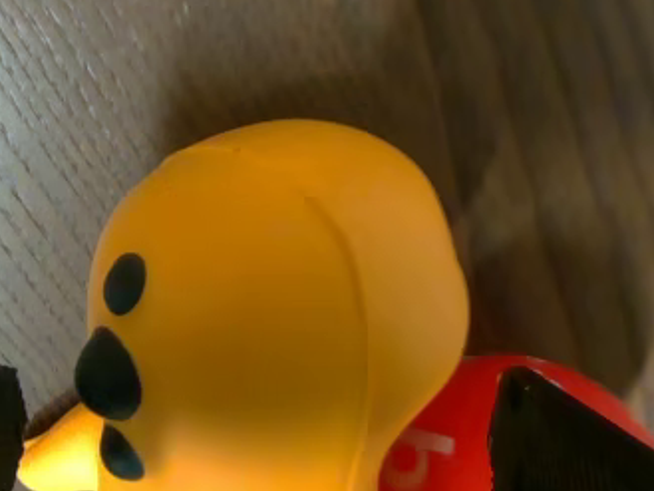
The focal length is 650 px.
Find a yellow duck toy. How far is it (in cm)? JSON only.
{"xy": [277, 311], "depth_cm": 8.9}
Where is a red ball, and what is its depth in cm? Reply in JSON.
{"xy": [436, 470], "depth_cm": 12.3}
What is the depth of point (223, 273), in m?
0.090
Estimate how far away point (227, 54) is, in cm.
14.1
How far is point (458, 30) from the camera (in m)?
0.147
